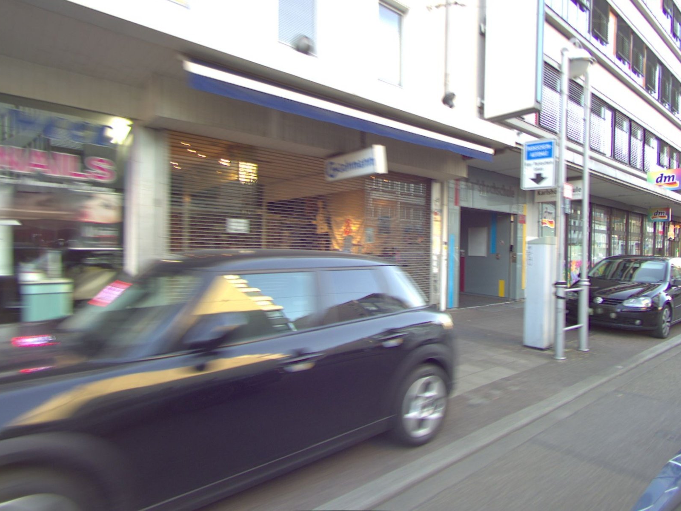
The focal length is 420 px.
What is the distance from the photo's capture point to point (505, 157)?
382 inches

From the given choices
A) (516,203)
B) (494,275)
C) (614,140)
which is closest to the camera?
(516,203)

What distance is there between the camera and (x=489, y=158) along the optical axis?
9805mm

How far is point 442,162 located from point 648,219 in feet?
53.4

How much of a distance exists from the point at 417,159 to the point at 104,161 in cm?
528

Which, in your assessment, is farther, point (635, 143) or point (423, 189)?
point (635, 143)

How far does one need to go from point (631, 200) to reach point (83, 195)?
19.7 m

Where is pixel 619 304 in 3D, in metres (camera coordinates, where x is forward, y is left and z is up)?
(7.61, -5.05, -0.85)

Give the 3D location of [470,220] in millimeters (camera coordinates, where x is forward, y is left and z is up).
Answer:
(13187, -4062, 1056)

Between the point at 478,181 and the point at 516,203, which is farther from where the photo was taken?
the point at 516,203

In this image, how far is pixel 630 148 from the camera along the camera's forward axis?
17.7 m

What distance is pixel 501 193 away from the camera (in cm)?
1124

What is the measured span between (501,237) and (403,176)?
5177 mm

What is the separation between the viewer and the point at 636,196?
16.5 meters

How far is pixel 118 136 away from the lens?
5463mm

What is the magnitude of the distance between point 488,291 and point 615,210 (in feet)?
26.7

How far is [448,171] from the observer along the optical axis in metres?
8.95

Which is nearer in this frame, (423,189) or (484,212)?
(423,189)

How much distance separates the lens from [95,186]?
17.4ft

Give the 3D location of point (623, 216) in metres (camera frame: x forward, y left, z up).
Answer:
(19.31, -13.01, 1.70)

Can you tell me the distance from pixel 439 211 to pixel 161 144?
596cm

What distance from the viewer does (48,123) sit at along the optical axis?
498 cm

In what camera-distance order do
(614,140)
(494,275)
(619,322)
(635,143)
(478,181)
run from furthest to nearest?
(635,143), (614,140), (494,275), (478,181), (619,322)
